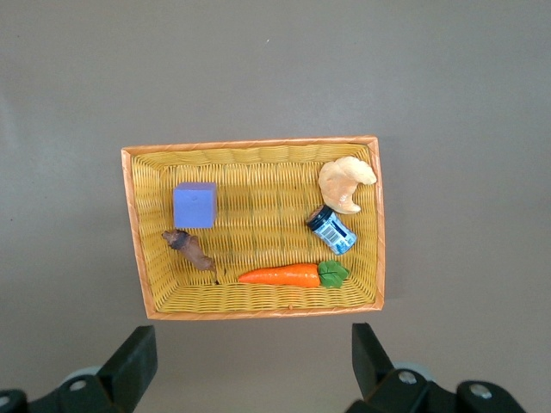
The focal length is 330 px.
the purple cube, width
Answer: The width of the purple cube is 7 cm.
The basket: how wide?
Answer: The basket is approximately 28 cm in width.
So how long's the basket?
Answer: From one end to the other, the basket is roughly 39 cm.
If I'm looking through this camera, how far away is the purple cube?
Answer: Measured from the camera, the purple cube is 51 cm away.
